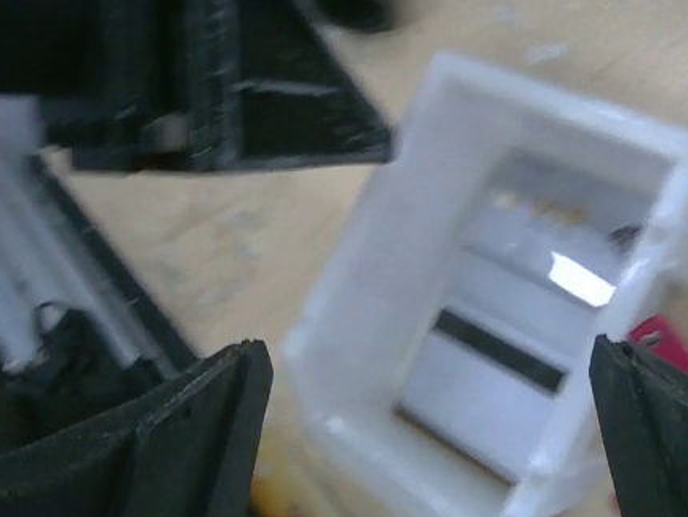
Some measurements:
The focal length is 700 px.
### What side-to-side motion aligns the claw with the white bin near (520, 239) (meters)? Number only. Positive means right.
0.042

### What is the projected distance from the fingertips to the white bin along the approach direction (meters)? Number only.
0.145

